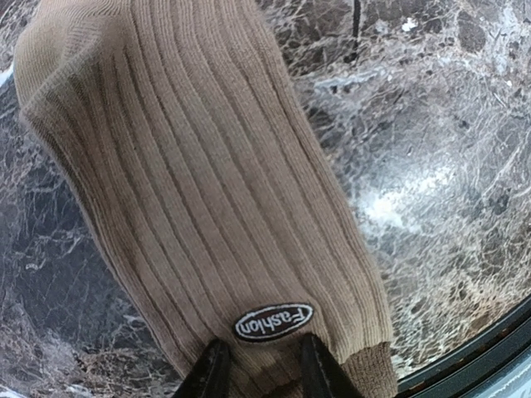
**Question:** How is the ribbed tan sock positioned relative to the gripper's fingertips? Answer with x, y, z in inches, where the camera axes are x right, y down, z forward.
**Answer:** (-1.2, -3.2, -0.6)

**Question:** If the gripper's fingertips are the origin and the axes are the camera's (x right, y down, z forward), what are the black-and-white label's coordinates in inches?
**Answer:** (0.0, -0.5, -0.2)

